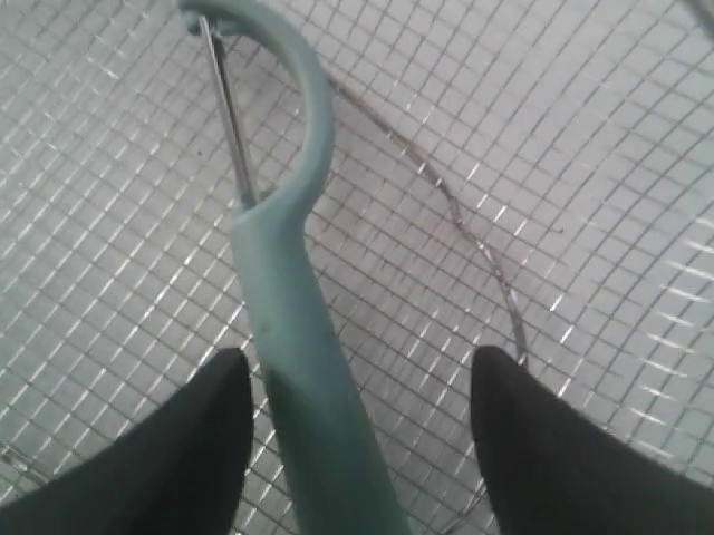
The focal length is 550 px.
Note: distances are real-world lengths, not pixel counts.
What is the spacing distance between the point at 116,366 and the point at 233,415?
0.203 feet

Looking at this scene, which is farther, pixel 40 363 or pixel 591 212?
pixel 591 212

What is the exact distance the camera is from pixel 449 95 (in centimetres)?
16.9

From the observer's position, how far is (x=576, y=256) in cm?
16.7

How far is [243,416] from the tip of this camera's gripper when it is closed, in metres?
0.031

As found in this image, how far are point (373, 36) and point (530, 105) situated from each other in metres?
0.053

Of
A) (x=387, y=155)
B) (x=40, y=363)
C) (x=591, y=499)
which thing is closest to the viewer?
(x=591, y=499)

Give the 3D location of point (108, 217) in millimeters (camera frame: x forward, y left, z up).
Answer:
(148, 66, 7)

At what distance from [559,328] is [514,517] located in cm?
9.3

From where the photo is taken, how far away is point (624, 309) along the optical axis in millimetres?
166

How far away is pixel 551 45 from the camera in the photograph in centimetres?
17.6

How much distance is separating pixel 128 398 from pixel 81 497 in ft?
0.251

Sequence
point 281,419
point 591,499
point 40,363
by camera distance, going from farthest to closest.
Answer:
point 40,363, point 281,419, point 591,499

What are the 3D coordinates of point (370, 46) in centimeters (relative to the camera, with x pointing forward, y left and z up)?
(16.6, -0.5, 6.0)

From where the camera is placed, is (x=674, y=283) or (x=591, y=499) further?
(x=674, y=283)

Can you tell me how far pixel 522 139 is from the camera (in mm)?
170

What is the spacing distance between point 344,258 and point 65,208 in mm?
75

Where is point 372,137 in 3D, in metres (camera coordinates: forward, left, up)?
(0.161, -0.005, 0.032)

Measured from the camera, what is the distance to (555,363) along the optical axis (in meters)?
0.159

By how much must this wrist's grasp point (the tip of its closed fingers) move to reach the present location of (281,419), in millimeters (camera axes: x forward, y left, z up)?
(-10, 16, -1)

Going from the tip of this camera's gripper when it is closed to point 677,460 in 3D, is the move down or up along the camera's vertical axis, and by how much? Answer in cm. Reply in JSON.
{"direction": "down", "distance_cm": 2.6}

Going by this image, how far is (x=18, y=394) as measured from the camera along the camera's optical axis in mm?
137

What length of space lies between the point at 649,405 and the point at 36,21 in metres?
0.200

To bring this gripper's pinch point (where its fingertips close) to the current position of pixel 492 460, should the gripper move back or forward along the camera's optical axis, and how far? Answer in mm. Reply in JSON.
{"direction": "back", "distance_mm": 31}

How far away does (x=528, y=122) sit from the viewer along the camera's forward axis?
0.172 meters

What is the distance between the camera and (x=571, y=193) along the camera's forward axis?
0.557ft

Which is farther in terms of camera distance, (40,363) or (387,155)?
(387,155)
